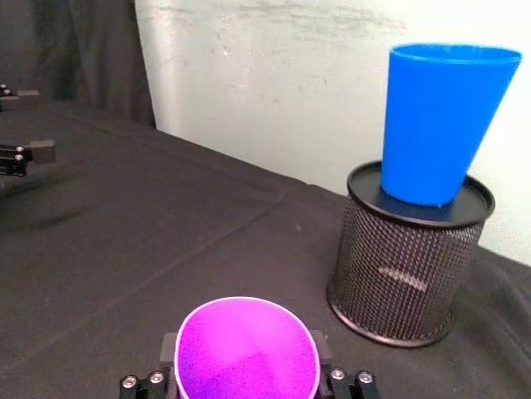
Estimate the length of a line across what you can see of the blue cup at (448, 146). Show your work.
Real size: about 9.4 cm
Opposite edges: (445, 203), (456, 45)
Size in pixels = sqrt((456 - 445)^2 + (203 - 45)^2) = 158 px
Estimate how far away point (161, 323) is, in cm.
28.4
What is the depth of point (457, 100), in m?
0.192
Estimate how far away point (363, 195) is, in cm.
24.1
